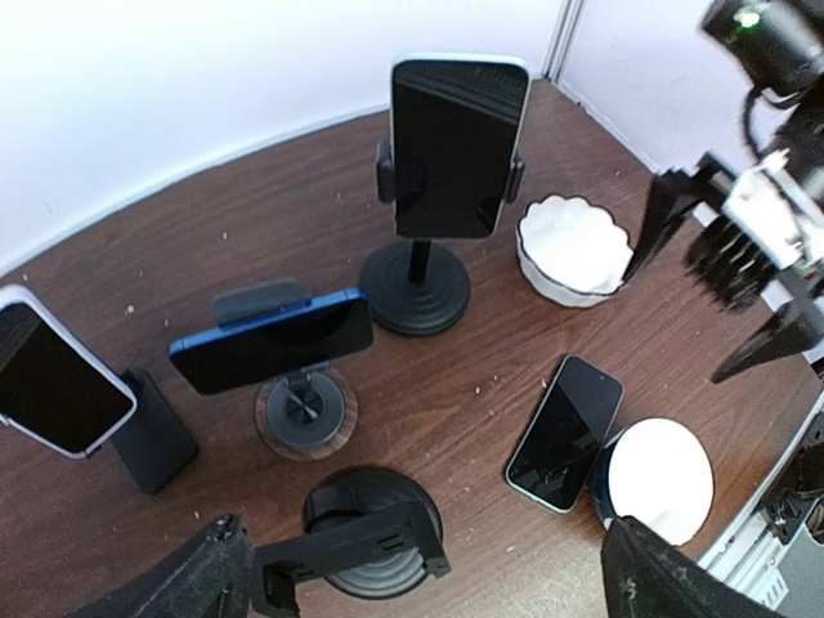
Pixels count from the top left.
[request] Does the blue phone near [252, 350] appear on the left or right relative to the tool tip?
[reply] left
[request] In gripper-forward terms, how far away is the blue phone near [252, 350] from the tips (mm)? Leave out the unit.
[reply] 190
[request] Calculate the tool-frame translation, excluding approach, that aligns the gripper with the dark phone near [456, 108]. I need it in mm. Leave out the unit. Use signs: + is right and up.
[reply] [14, 102]
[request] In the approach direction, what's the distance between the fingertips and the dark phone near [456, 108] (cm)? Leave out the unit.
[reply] 17.3
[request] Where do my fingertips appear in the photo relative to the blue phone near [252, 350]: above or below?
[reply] below
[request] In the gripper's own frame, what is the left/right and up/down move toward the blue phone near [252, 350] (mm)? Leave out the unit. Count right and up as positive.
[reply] [-123, -50]
